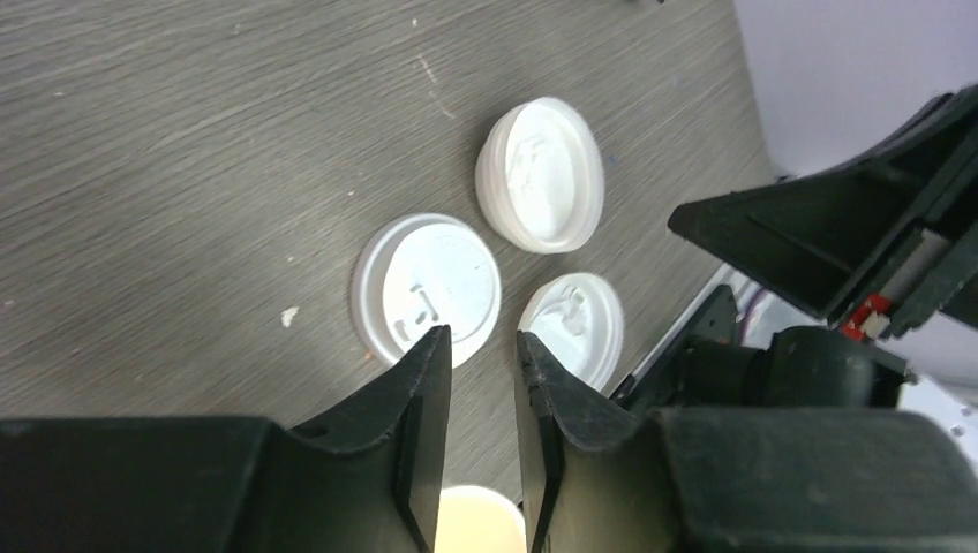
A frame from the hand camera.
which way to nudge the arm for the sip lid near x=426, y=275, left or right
Looks like left.
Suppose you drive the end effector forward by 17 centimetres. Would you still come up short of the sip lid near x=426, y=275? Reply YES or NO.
NO
